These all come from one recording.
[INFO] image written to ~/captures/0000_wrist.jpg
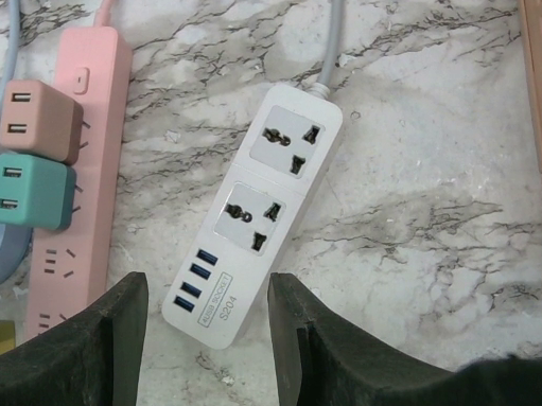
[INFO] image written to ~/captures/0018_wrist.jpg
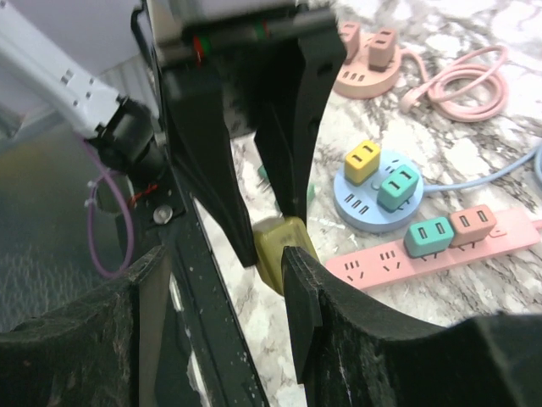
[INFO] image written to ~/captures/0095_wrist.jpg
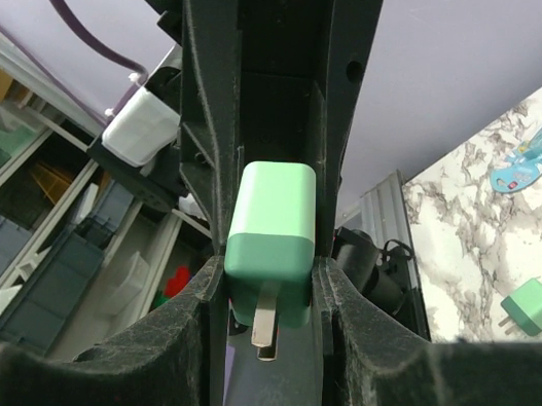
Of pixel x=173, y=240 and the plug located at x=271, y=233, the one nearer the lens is the plug located at x=271, y=233.
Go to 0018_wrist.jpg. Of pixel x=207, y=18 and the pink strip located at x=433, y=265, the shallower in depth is pixel x=207, y=18.
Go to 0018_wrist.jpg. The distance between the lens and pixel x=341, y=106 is 22.7in.
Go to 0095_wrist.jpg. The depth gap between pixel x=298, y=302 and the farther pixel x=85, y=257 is 81.7in.
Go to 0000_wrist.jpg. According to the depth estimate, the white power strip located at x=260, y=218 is 10.5in from the camera.
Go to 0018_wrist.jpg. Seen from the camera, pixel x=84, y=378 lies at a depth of 2.5in.
